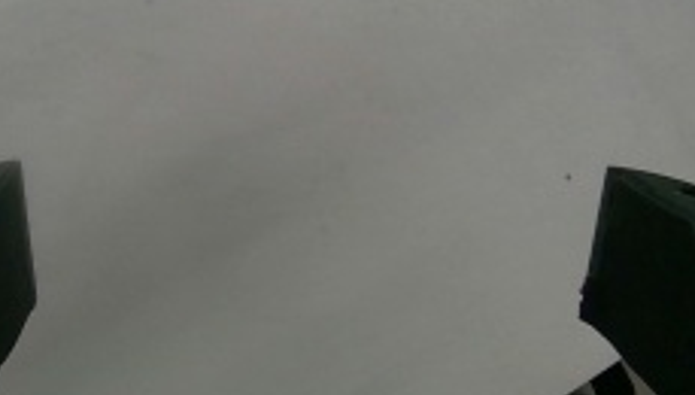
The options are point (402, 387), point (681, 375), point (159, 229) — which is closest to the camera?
point (681, 375)

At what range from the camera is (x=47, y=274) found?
161mm

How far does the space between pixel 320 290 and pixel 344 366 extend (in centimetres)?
2.2

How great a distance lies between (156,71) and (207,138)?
0.071ft

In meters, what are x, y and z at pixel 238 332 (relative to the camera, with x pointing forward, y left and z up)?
(0.176, 0.029, -0.036)

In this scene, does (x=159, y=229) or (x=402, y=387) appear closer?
(x=159, y=229)

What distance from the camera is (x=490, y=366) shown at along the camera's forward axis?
7.73 inches

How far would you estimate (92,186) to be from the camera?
0.162 metres

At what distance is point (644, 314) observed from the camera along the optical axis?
0.299ft

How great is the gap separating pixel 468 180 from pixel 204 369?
0.088 m

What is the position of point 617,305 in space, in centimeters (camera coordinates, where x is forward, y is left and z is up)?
(9.6, -3.6, -1.4)

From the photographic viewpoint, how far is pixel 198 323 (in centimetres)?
17.3

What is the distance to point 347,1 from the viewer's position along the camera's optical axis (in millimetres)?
174

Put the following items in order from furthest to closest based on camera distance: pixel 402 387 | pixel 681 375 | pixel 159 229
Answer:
pixel 402 387, pixel 159 229, pixel 681 375

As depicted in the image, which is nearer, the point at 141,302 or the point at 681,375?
the point at 681,375

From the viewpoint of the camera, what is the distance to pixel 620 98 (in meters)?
0.198

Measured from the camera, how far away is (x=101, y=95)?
0.523ft

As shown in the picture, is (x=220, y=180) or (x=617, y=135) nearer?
(x=220, y=180)

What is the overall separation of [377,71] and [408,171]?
2.8cm

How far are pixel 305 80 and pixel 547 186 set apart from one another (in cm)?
7.5

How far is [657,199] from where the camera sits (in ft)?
0.289

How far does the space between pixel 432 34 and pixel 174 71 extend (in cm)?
7.0

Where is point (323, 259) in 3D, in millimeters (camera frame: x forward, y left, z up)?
(180, 7, -17)
